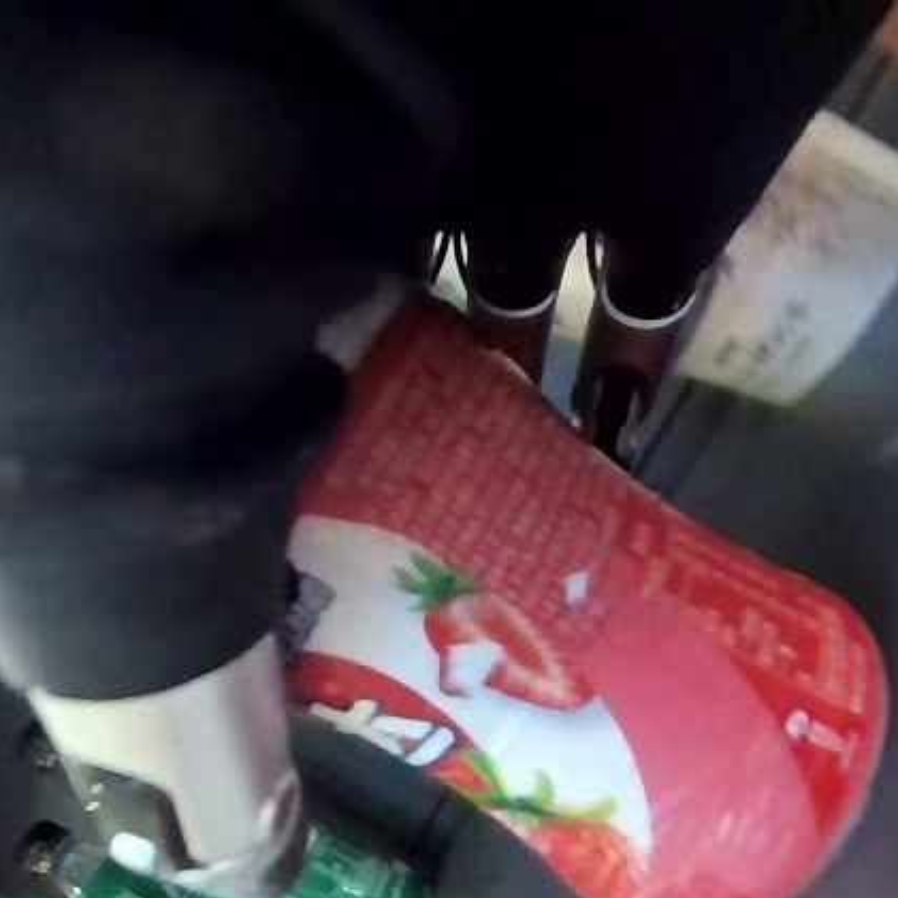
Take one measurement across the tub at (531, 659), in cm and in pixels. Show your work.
True size ≈ 5.3 cm
Endpoints: (441, 781), (654, 494)
Size in pixels = √((654 − 441)² + (781 − 494)²) = 357 px
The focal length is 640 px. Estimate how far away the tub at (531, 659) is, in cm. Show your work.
Distance = focal length × true size / size in pixels = 640 × 5.3 / 357 = 9.5 cm
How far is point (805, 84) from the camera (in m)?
0.063
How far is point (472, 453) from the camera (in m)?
0.088
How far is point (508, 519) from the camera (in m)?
0.087
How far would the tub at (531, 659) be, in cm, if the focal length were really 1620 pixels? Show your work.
Distance = focal length × true size / size in pixels = 1620 × 5.3 / 357 = 24.1 cm
